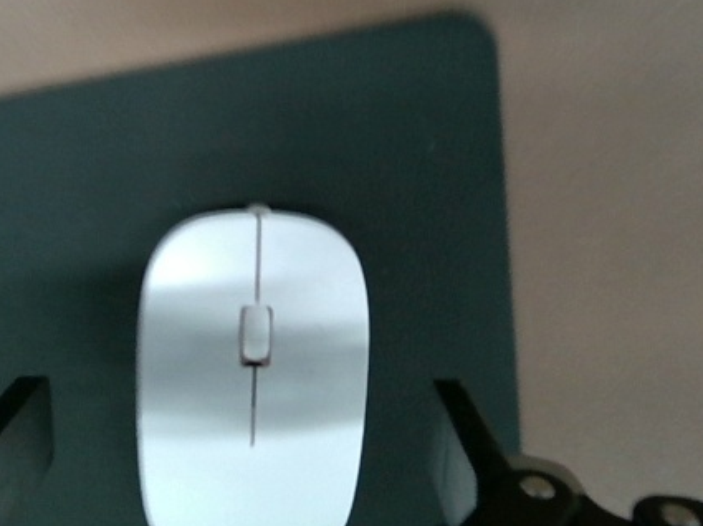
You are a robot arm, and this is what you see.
[request] Gripper needs to face the white mouse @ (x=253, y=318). What's the shift across and up/down?
[reply] Move 4 mm right and 27 mm up.
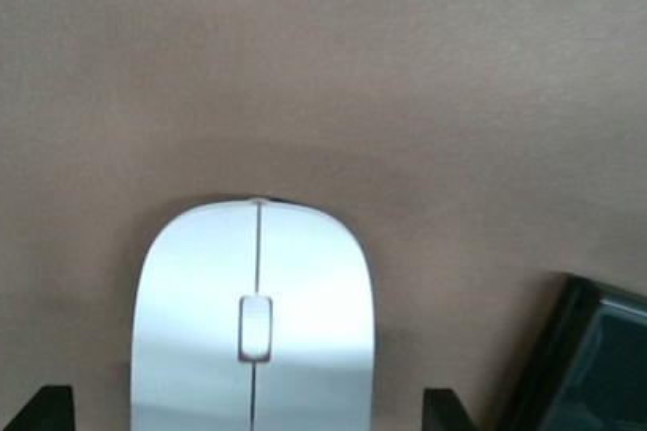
[request] Gripper needs to face the mouse. What's the shift across and up/down?
[reply] Move 3 mm right and 34 mm up.
